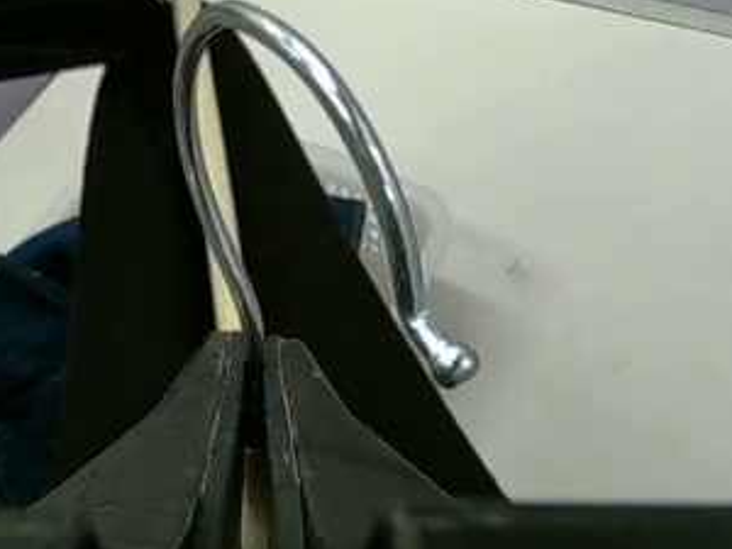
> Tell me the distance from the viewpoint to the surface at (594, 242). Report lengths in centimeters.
68.0 centimeters.
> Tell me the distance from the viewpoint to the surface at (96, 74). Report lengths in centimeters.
87.0 centimeters.
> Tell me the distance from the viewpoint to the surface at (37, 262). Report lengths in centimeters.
55.3 centimeters.
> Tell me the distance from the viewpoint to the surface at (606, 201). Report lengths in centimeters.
69.8 centimeters.
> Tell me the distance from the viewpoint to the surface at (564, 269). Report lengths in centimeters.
67.2 centimeters.
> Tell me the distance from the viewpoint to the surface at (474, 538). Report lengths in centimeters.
3.5 centimeters.
